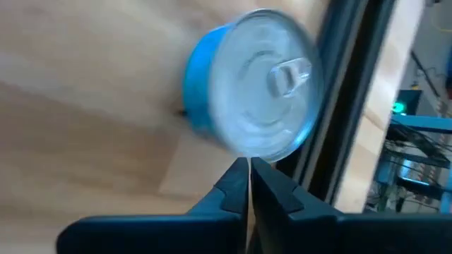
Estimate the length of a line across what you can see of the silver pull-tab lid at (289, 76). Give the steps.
Actual span ≈ 2.0 cm
Edge pixels: (285, 61), (293, 90)
Span in pixels = √((293 - 285)² + (90 - 61)²) = 30 px
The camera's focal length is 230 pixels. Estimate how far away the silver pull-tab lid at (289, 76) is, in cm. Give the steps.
Distance from the camera = focal length · actual span / span in pixels = 230 · 2.0 / 30 = 15.3 cm
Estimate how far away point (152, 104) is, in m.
0.130
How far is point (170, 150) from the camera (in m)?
0.140
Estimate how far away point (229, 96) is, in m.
0.122
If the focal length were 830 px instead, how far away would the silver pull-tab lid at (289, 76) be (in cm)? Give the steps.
Distance from the camera = focal length · actual span / span in pixels = 830 · 2.0 / 30 = 55.3 cm
